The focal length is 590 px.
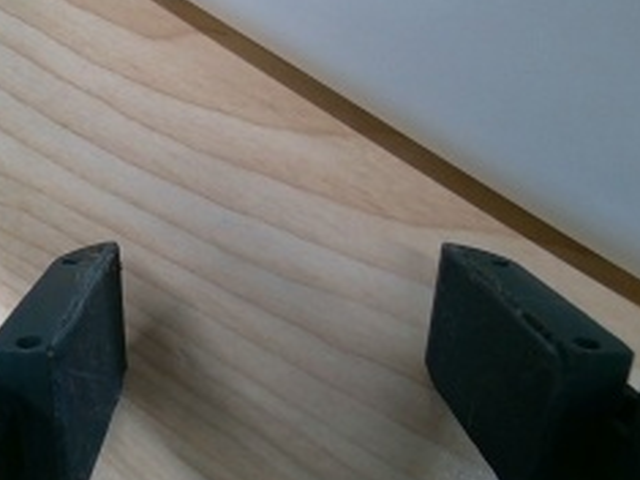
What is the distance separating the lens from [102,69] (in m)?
0.139

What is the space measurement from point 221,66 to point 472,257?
83 millimetres

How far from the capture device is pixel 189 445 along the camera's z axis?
9.6 centimetres

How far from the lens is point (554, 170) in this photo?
0.359ft

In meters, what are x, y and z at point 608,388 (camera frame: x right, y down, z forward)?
(0.032, 0.017, 0.070)

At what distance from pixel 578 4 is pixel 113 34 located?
4.19 inches

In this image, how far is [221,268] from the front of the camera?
115 mm

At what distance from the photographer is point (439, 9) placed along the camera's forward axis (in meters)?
0.100

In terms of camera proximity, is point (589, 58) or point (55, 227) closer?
point (589, 58)

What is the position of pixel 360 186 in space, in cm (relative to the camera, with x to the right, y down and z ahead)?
(0.8, -1.1, 13.0)

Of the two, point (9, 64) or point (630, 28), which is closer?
point (630, 28)

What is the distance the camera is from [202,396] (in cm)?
10.1

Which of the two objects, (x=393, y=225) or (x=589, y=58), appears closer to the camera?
(x=589, y=58)

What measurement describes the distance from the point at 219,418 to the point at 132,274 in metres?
0.033

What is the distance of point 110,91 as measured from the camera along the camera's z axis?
13.6 centimetres

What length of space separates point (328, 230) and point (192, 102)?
0.046 meters

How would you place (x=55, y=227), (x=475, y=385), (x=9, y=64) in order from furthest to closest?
1. (x=9, y=64)
2. (x=55, y=227)
3. (x=475, y=385)

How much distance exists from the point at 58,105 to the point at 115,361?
0.072 metres

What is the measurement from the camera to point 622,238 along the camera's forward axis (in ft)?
0.364

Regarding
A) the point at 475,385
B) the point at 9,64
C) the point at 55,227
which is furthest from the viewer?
the point at 9,64

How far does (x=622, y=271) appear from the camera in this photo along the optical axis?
0.127 metres

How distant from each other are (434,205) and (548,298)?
0.168 feet

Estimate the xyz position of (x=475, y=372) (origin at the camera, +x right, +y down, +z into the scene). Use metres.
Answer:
(0.021, 0.019, 0.086)
